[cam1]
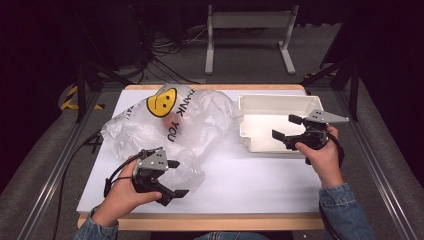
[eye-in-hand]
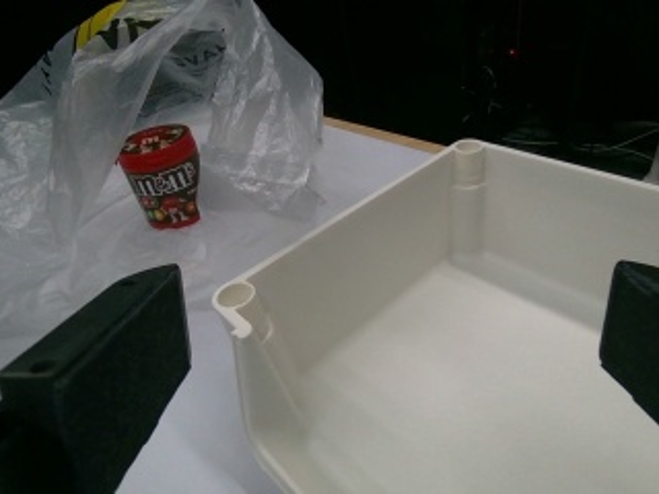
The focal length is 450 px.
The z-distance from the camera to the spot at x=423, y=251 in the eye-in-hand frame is 0.291m.
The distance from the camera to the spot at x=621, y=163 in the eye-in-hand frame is 1.604m.
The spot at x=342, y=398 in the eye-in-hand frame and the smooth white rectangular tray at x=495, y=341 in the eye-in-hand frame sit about 0.094m from each other.
